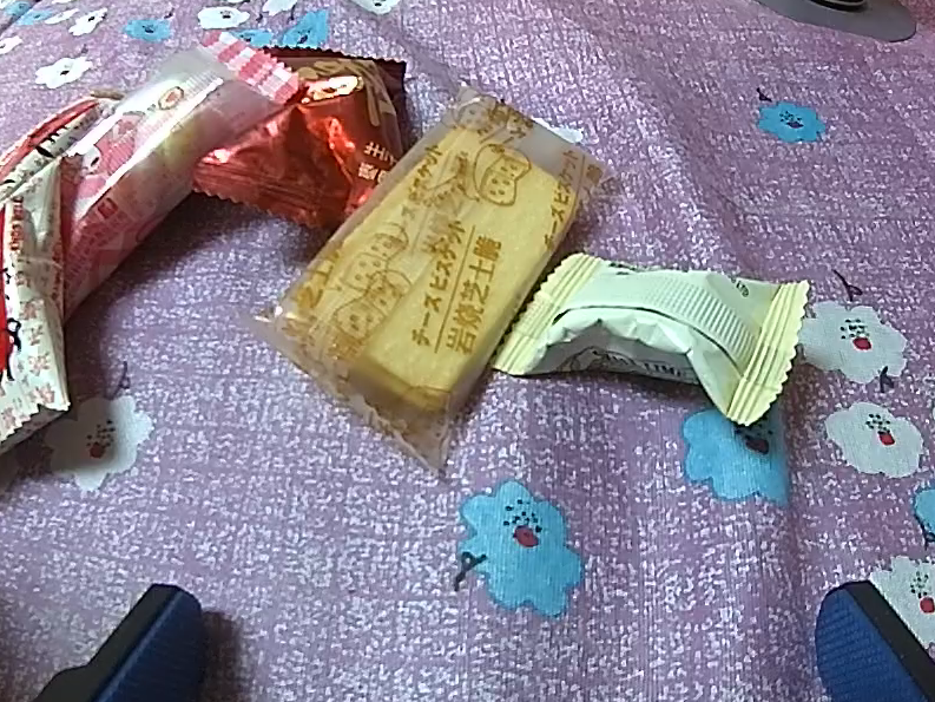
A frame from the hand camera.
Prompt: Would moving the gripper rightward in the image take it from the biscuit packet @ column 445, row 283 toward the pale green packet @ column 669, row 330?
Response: yes

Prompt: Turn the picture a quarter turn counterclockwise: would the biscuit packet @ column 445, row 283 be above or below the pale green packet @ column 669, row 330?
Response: below

